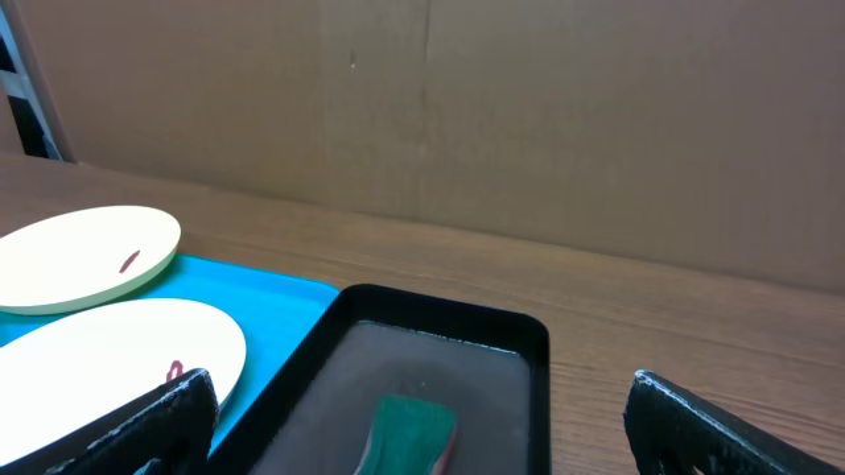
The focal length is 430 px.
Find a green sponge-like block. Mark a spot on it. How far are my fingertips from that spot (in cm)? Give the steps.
Where the fingertips would meet: at (417, 393), depth ~ 9.5 cm
Green sponge-like block: at (409, 433), depth ~ 27.1 cm
Ahead = object depth - fingertip depth = 27.1 - 9.5 = 17.6 cm
Right of the fingertips ~ -0.5 cm
Down from the fingertips ~ 9.0 cm
Total distance = sqrt(ahead**2 + right**2 + down**2) = sqrt(17.6**2 + (-0.5)**2 + 9.0**2) = 19.8 cm
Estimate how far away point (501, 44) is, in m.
0.523
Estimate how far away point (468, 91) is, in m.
0.557
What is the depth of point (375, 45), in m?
0.564
